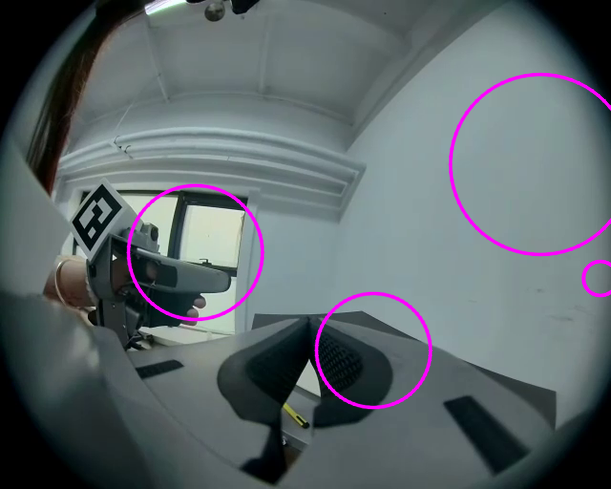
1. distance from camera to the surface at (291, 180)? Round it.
around 168 centimetres
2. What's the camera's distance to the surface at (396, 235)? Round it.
around 91 centimetres
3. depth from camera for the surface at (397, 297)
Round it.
around 84 centimetres
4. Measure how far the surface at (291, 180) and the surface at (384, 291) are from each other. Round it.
around 155 centimetres
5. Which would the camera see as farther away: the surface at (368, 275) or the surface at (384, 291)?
the surface at (368, 275)
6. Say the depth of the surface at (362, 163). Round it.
around 130 centimetres
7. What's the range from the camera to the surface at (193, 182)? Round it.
around 137 centimetres
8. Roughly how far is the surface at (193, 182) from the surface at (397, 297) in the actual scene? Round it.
around 230 centimetres
